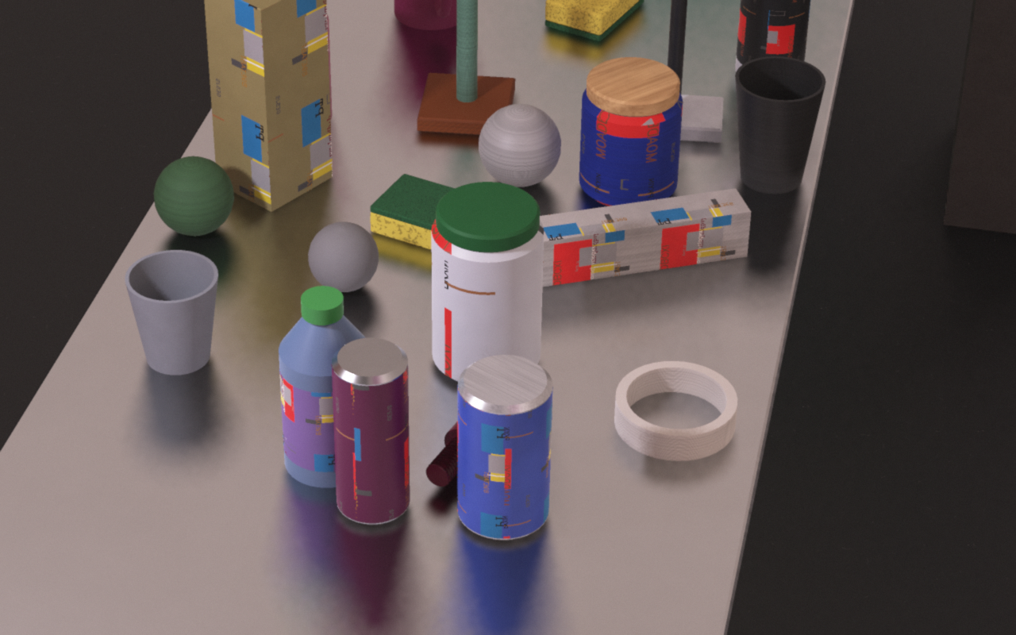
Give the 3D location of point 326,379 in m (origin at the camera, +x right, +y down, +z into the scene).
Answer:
(-0.128, 0.044, 1.683)

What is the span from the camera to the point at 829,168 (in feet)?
11.57

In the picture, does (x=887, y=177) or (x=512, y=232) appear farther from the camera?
(x=887, y=177)

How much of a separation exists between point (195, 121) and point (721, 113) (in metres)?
1.61

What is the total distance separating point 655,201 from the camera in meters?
1.97

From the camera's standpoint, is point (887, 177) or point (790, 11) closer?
point (790, 11)

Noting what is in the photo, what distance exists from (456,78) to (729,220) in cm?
32.7

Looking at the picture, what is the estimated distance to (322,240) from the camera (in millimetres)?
1911

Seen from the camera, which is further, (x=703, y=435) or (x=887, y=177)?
(x=887, y=177)

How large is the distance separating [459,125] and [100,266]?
1275 millimetres

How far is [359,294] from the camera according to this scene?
1.94 metres

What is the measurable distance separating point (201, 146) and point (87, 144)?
1.48 metres

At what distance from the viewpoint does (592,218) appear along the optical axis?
195.0 centimetres

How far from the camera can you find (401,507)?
5.600ft

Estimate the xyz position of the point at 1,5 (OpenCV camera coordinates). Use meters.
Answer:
(-0.830, -0.510, 3.894)

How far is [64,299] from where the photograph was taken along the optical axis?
10.596 feet

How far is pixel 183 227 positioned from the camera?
77.74 inches
